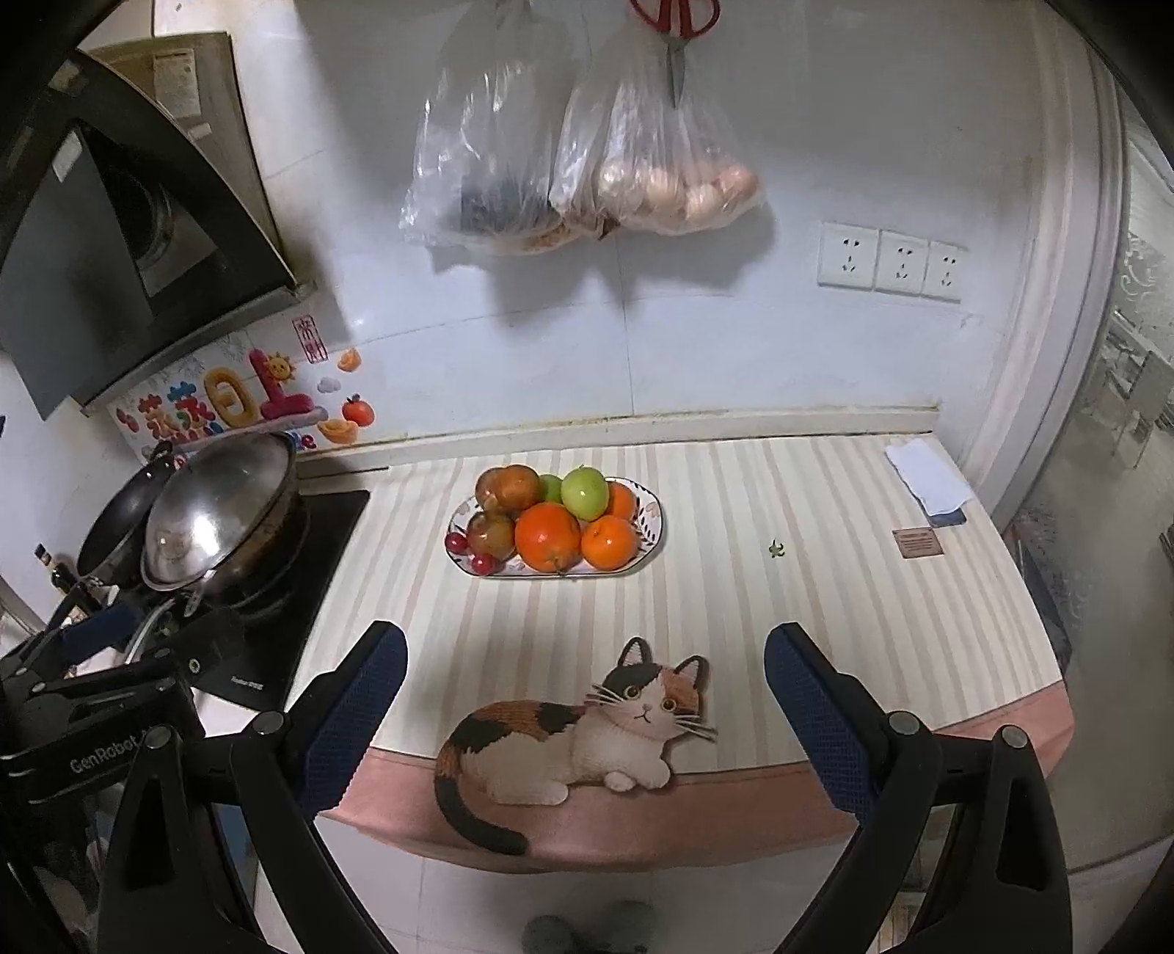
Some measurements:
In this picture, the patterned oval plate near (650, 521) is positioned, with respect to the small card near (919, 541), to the left.
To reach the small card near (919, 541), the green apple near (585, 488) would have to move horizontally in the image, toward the right.
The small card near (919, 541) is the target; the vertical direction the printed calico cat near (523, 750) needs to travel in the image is up.
